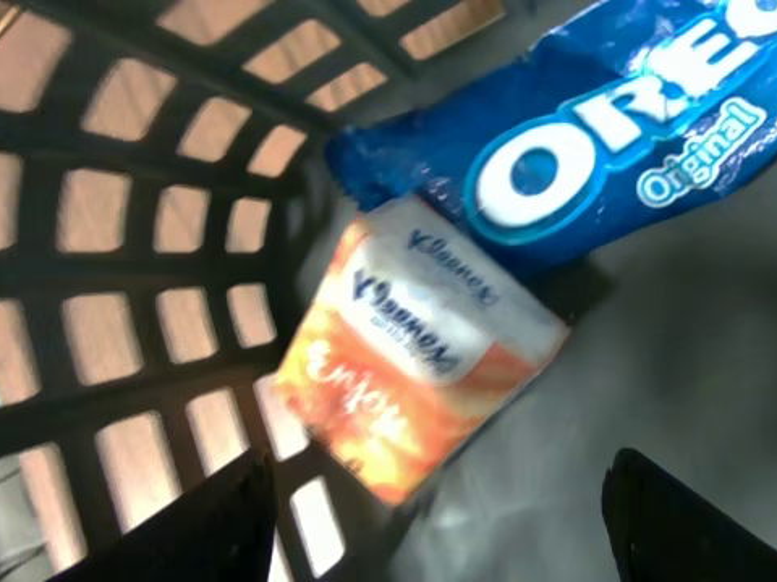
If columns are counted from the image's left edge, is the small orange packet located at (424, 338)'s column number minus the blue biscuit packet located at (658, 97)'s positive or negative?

negative

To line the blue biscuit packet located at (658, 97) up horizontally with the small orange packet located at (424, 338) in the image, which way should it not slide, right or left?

right

